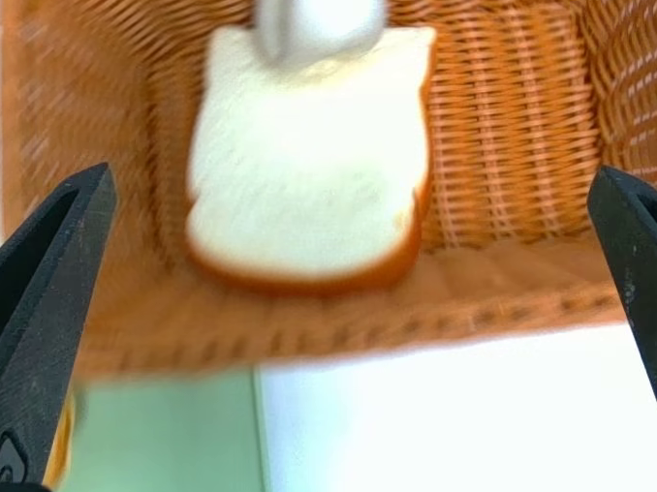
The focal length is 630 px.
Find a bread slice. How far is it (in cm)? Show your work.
Location: (310, 138)
Opposite edges: (190, 153), (429, 164)
Size in the image = sqrt((429 - 190)^2 + (164 - 153)^2) = 239 px
Physical size: about 10.1 cm
Distance = focal length * physical size / size in the image = 630 * 10.1 / 239 = 26.6 cm
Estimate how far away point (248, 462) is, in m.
0.31
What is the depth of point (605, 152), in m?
0.30
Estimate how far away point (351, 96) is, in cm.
27.8
